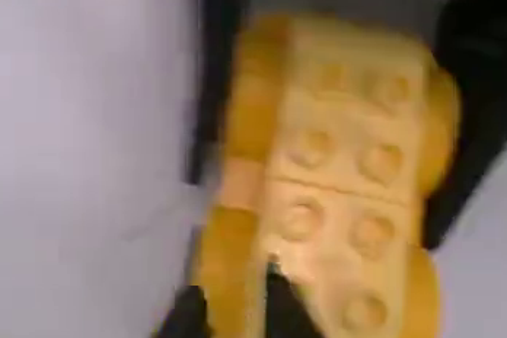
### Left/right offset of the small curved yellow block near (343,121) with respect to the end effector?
right 0.024 m

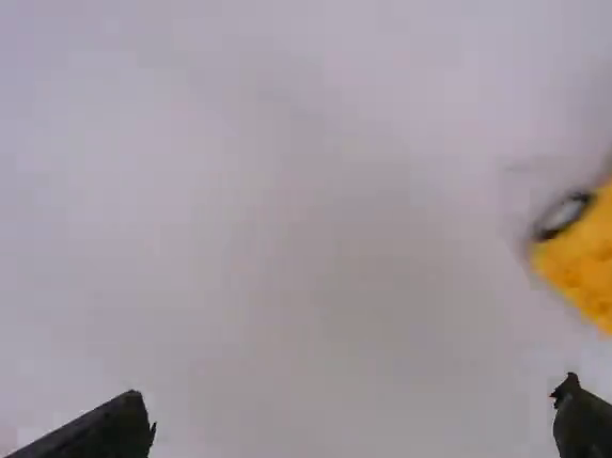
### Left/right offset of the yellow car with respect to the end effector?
right 0.104 m

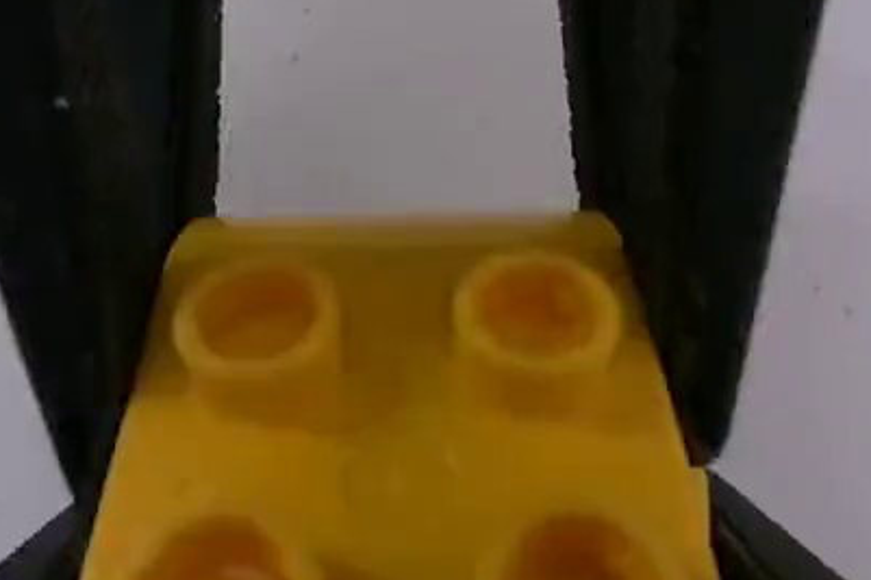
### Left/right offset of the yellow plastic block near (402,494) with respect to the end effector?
left 0.001 m

